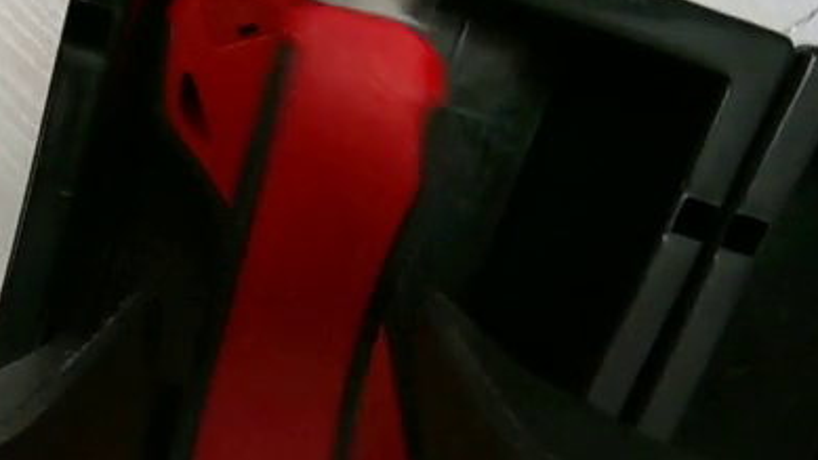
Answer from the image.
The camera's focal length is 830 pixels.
[request] The bin located at (70, 124) is the target. Which way does the blurred knife located at (299, 295) have to move in the image to reach it, right or left?
[reply] left
[request] Picture-wise, is the bin located at (70, 124) up or down from the blurred knife located at (299, 295)?
[reply] up
